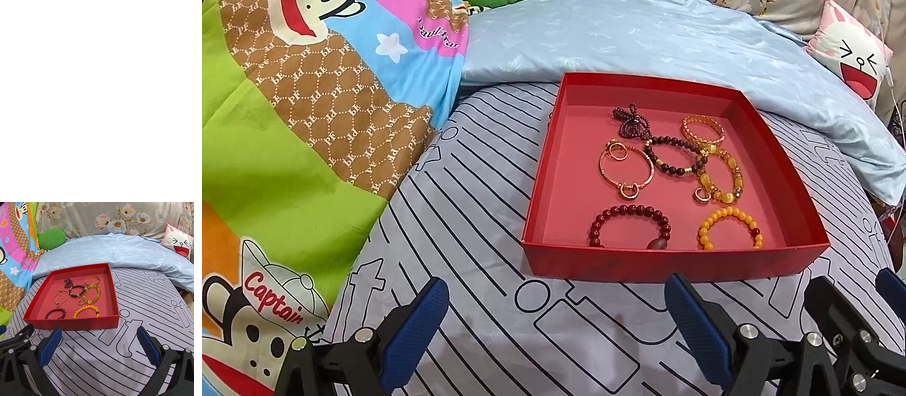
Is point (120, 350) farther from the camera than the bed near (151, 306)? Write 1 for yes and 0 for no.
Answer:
0
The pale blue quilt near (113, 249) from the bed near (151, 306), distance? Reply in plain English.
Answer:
The direct distance between the pale blue quilt near (113, 249) and the bed near (151, 306) works out to 41.5 cm.
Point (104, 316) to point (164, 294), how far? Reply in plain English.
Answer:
Point (104, 316) and point (164, 294) sit about 23.1 cm from each other.
